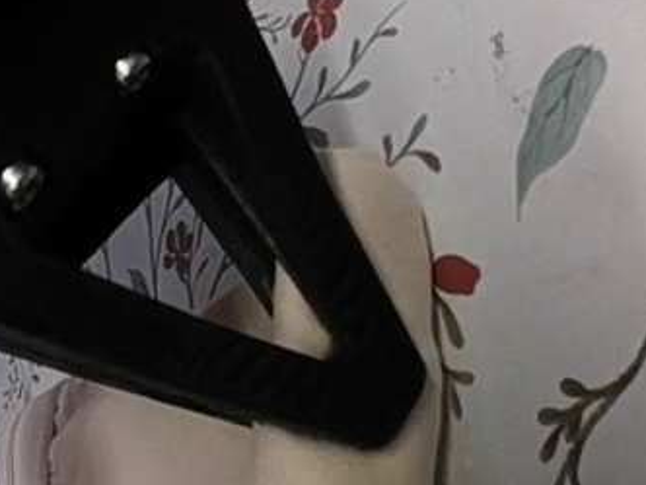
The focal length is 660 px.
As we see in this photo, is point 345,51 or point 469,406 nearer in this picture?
point 469,406

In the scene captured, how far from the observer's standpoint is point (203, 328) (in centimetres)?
8.5

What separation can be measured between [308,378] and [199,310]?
84mm

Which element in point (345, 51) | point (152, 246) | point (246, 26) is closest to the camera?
point (246, 26)

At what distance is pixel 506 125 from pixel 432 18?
3.2 centimetres

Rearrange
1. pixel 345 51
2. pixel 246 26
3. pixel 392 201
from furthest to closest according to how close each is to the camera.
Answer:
pixel 345 51
pixel 392 201
pixel 246 26

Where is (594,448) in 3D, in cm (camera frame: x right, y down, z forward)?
(4.2, 3.1, 9.2)

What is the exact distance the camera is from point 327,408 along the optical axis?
0.092m

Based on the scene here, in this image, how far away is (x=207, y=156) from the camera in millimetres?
104

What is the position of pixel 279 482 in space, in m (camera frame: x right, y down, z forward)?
(-0.006, 0.035, 0.093)

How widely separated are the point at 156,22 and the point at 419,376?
0.214 ft

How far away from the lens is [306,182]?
96 millimetres

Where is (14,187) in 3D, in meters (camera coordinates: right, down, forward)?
(-0.037, -0.007, 0.074)

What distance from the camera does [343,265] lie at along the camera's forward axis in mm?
97

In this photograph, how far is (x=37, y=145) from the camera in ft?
0.249

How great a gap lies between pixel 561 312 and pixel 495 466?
2.8 cm

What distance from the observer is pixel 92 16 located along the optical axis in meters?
0.081

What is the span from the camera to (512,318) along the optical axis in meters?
0.107

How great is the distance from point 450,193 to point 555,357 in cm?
3.6

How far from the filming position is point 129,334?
7.9cm

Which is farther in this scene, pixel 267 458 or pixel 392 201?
pixel 392 201

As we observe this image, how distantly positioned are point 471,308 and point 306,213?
37 mm
